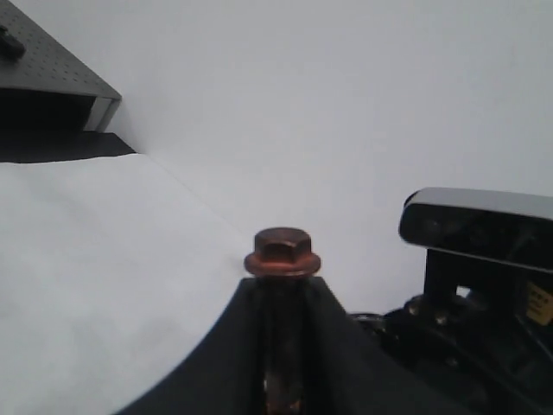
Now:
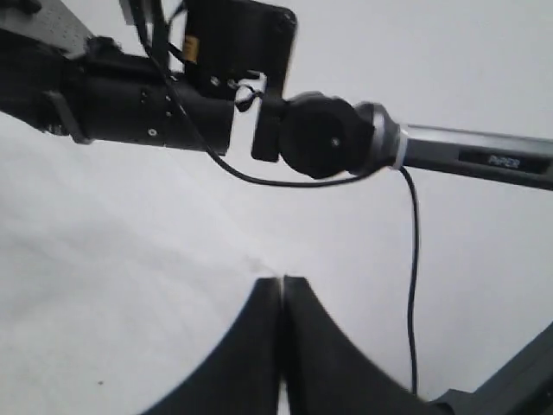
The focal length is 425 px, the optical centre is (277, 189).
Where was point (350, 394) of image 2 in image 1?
on the gripper
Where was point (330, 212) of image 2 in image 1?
[334, 225]
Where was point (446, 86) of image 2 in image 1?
[449, 71]
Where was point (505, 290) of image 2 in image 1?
hidden
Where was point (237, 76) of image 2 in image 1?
moved
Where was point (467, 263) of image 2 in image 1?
hidden
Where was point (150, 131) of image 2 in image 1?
moved
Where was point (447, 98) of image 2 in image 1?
[451, 85]
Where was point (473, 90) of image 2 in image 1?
[481, 73]
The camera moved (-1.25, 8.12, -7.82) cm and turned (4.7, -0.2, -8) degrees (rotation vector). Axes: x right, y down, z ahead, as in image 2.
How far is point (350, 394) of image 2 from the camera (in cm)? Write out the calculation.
Same point in image 1: it moves with the camera, so can't triangulate
Depth ≈ 6.5 cm
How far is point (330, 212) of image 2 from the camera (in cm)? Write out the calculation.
Same point in image 1: (334, 225)
Lens distortion: small
Without the rotation = (334, 225) rotated by (-4.7, 0.2, 8) degrees = (328, 268)
Shift in y = 268 − 212 = 56 px
Pixels from centre = 268 − 189 = 79 px
Depth = (focal length × move down − pixels from centre × move ahead) ÷ shift = (425 × 8.12 − 79 × (-7.82)) ÷ 56 = (3451 − (-617.78)) ÷ 56 = 4068.78 ÷ 56 = 72.7 cm
